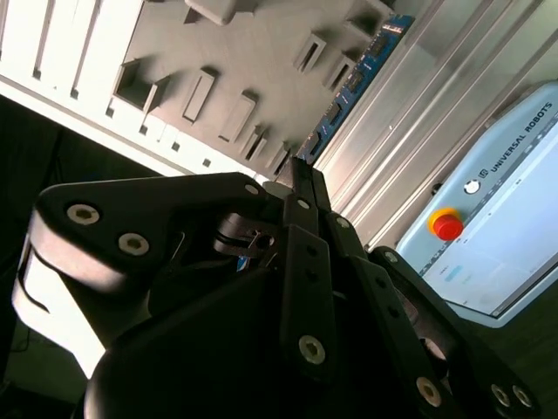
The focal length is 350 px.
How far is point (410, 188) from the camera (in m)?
0.422
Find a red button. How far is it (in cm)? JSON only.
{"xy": [448, 226], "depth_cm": 37.6}
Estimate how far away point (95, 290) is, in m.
0.071
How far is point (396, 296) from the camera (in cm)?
9.7
